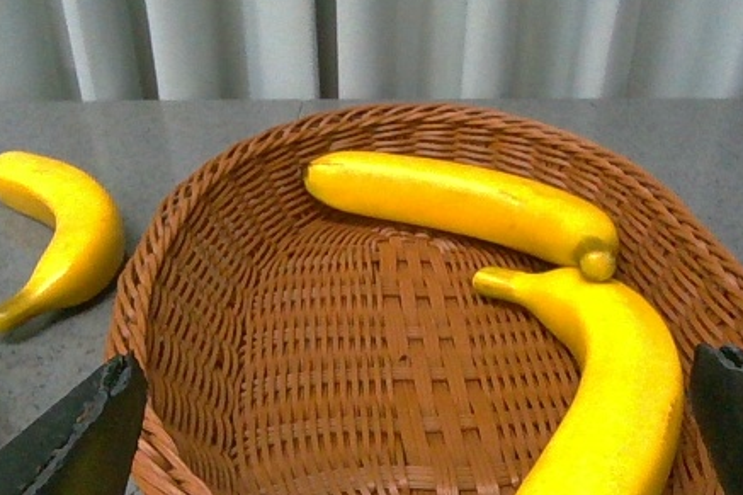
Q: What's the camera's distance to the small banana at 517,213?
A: Looks like 14.0 inches.
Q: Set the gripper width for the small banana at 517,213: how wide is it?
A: About 1.5 inches, judging by the image.
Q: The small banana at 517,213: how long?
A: Somewhere around 6.9 inches.
